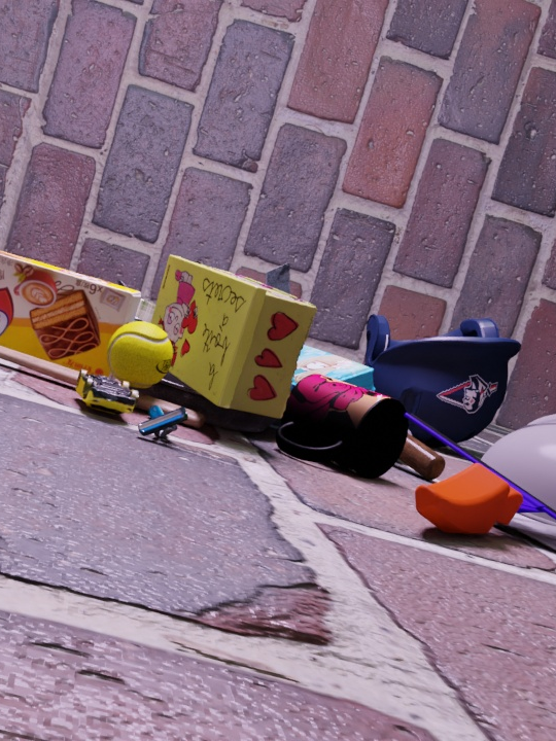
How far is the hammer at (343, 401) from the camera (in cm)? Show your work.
Opposite edges: (266, 273), (434, 479)
Actual size across the line of sight ≈ 32.1 cm
Apparent size = √((434 − 266)² + (479 − 273)²) = 266 px
Focal length ≈ 940 px
Depth = focal length × actual size / apparent size = 940 × 32.1 / 266 = 113.4 cm
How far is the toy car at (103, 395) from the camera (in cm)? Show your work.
Opposite edges: (75, 386), (136, 400)
Actual size across the line of sight ≈ 5.6 cm
Apparent size = √((136 − 75)² + (400 − 386)²) = 63 px
Depth = focal length × actual size / apparent size = 940 × 5.6 / 63 = 83.6 cm
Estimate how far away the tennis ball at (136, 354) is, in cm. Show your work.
Opposite edges: (140, 320), (140, 389)
Actual size across the line of sight ≈ 6.8 cm
Apparent size = 389 − 320 = 69 px
Depth = focal length × actual size / apparent size = 940 × 6.8 / 69 = 92.6 cm
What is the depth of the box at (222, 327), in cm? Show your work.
Opposite edges: (151, 318), (297, 365)
Actual size across the line of sight ≈ 15.7 cm
Apparent size = √((297 − 151)² + (365 − 318)²) = 153 px
Depth = focal length × actual size / apparent size = 940 × 15.7 / 153 = 96.5 cm
